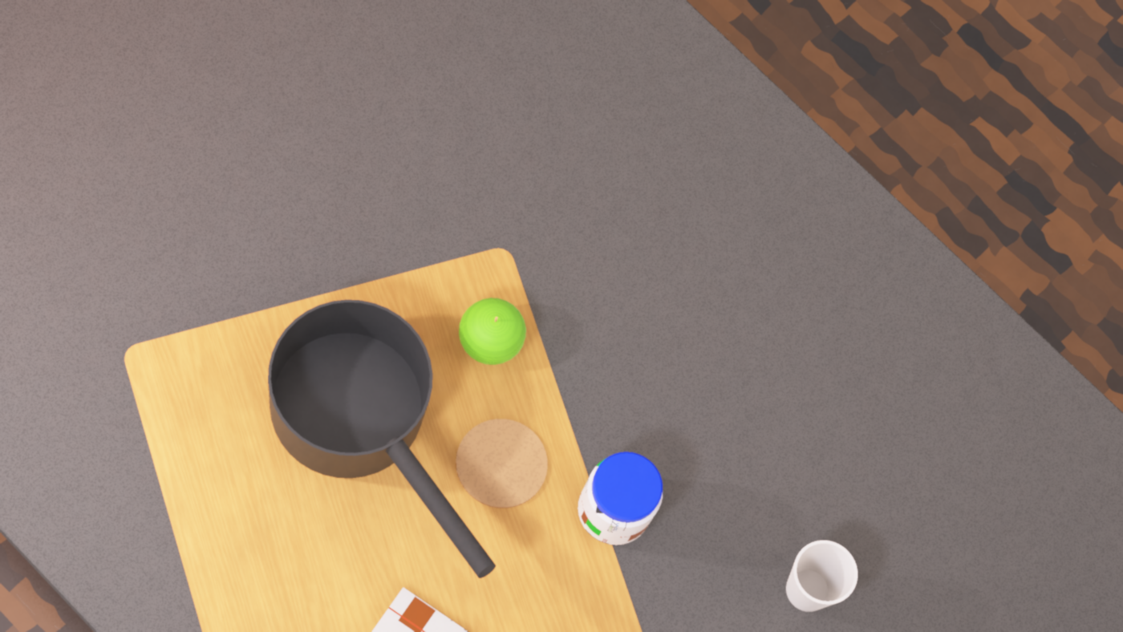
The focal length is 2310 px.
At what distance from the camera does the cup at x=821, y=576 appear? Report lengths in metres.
2.5 metres

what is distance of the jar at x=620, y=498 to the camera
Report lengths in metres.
2.4 metres

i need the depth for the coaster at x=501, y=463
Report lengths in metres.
2.5 metres

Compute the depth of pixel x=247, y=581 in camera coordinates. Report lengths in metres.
2.4 metres

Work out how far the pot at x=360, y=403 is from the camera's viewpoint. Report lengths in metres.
2.5 metres

